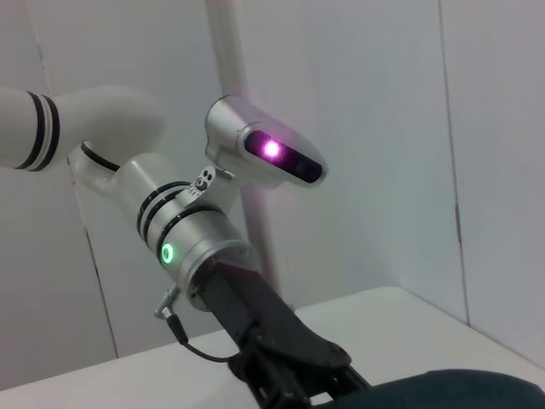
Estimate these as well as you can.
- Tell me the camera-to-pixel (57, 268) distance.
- That's 1.25m.
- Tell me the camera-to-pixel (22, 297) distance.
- That's 1.25m.
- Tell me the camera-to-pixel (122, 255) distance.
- That's 1.27m.
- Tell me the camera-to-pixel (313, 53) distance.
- That's 0.94m.
